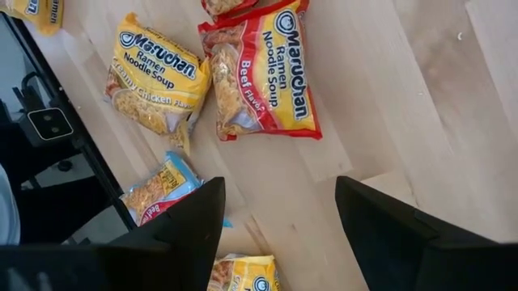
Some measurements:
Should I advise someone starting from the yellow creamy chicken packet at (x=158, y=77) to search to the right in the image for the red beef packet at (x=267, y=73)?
Yes
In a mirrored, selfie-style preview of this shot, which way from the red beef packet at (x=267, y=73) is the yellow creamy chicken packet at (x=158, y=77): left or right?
Right
